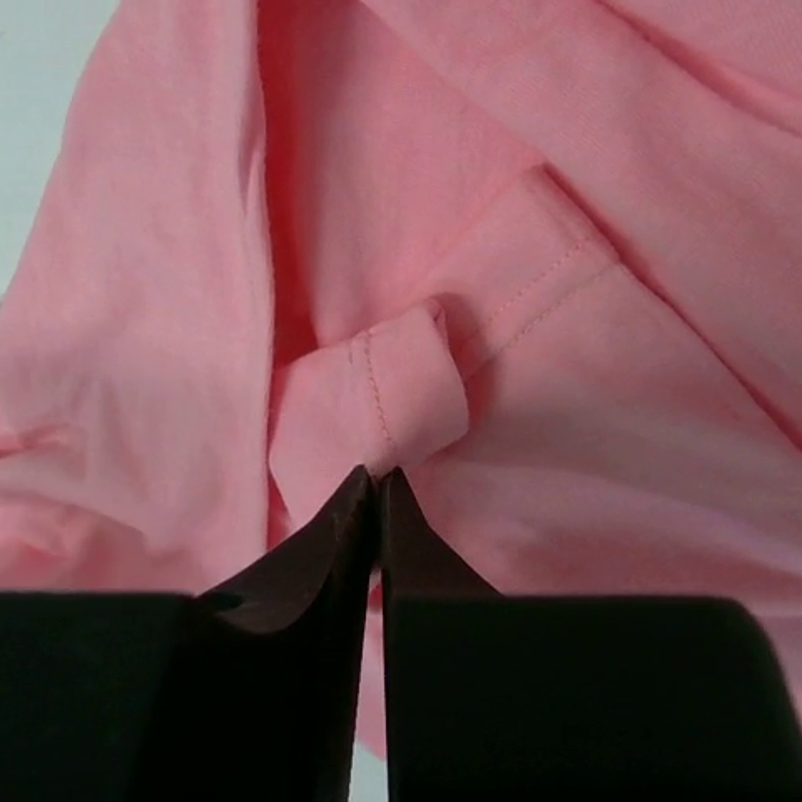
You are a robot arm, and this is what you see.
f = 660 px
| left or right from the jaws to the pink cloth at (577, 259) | right |
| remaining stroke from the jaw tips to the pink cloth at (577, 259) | 1.7 cm |
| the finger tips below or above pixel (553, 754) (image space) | above |
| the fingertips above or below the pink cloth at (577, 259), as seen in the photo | below |
